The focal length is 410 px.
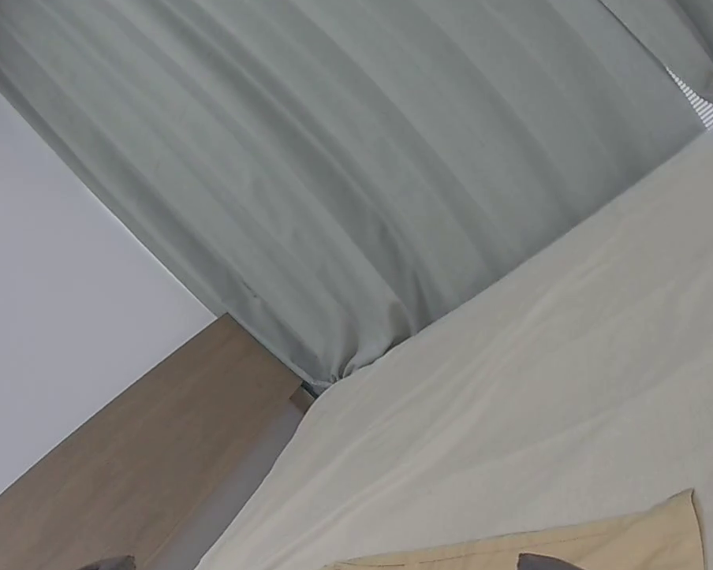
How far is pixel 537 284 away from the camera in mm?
820

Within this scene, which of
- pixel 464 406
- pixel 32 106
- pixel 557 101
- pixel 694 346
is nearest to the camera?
pixel 694 346

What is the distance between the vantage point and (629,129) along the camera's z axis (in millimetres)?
833

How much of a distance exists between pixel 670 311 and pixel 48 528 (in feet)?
4.146

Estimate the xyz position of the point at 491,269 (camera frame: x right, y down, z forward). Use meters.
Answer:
(0.365, -0.048, 1.094)

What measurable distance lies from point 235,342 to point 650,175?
1.324m

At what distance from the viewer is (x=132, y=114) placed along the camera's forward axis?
4.225ft

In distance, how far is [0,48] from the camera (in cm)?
133.8

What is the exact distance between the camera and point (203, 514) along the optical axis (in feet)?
3.256

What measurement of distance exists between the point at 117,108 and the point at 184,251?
577 mm

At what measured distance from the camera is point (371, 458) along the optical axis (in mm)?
694

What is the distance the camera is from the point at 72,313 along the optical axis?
1160 millimetres

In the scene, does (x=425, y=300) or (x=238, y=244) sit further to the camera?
(x=238, y=244)

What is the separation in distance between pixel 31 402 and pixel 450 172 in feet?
4.270

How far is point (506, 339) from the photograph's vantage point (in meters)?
0.705

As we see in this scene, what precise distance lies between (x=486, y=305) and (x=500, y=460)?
56.9cm

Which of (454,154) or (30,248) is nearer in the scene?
(454,154)

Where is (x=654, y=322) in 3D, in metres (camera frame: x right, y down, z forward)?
(0.349, 0.031, 0.422)

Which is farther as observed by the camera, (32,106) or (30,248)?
(32,106)

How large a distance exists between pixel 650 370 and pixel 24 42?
220.5 centimetres

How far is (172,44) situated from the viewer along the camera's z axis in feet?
3.604

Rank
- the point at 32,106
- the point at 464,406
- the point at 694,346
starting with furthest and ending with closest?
the point at 32,106
the point at 464,406
the point at 694,346

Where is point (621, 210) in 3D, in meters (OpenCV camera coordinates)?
(0.551, -0.170, 0.782)
